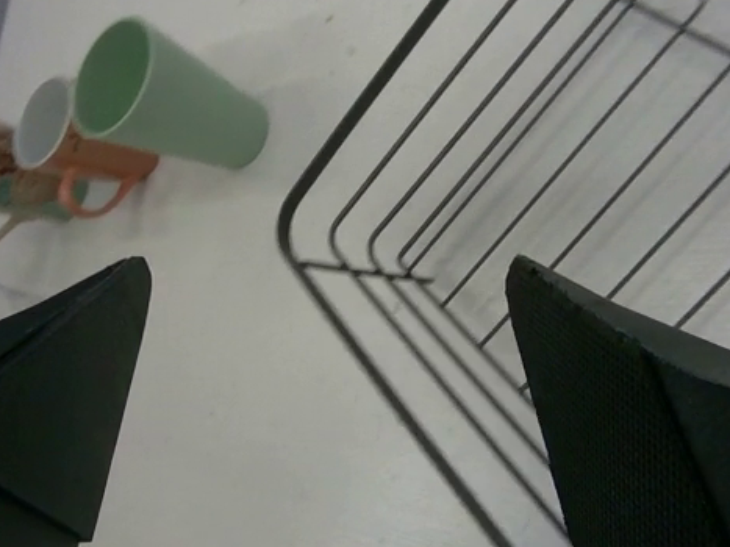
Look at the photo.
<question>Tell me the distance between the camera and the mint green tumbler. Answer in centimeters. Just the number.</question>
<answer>38.3</answer>
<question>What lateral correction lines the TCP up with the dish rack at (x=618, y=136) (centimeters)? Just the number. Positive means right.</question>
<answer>15.6</answer>
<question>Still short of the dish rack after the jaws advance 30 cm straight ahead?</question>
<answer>no</answer>
